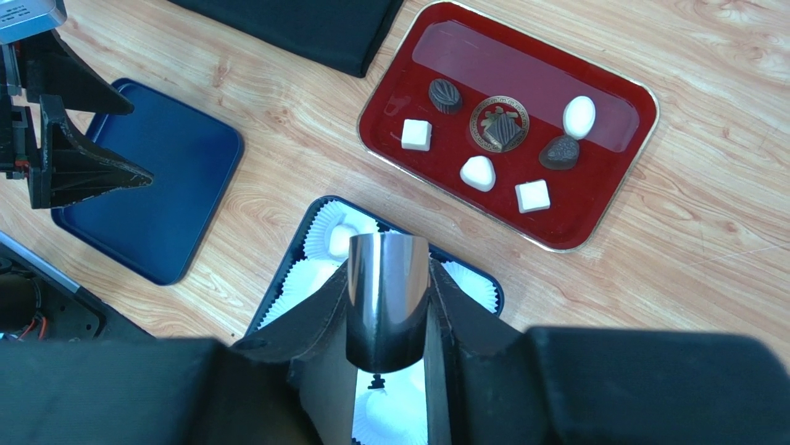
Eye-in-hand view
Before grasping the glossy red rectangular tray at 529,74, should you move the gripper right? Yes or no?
Yes.

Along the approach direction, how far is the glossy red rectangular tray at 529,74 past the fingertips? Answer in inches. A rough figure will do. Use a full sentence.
Measured along the approach axis, the fingertips are short of the glossy red rectangular tray at 529,74 by 11 inches.

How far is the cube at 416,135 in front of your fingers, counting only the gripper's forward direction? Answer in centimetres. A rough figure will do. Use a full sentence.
Along the tool axis, the cube at 416,135 sits beyond the tool tip by 22 centimetres.

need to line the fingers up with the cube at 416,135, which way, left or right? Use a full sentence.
Aligning the TCP with the cube at 416,135 requires a shift to the right.

